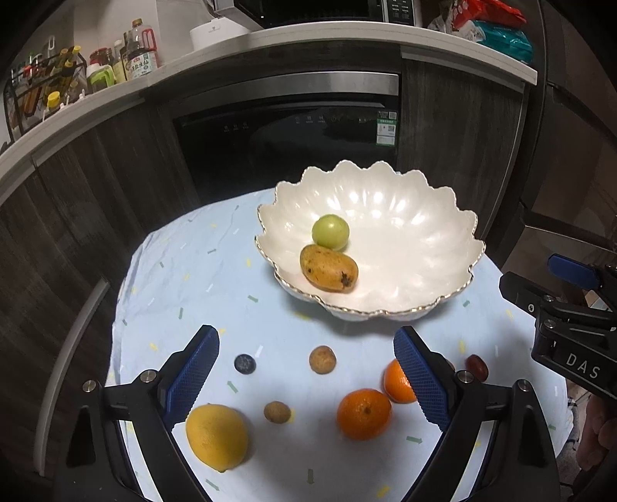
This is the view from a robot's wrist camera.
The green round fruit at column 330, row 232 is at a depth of 28.6 cm.
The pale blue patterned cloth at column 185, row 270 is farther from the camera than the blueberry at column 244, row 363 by 10.5 cm.
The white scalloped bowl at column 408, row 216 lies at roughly 34.0 cm from the camera.
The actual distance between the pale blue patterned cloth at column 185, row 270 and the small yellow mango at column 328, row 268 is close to 21.5 cm.
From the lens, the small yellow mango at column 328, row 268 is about 25.0 cm away.
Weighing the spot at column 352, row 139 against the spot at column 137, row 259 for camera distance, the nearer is the spot at column 137, row 259.
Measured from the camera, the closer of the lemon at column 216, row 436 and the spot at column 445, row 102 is the lemon at column 216, row 436.
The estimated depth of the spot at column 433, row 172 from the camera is 48.9 cm.
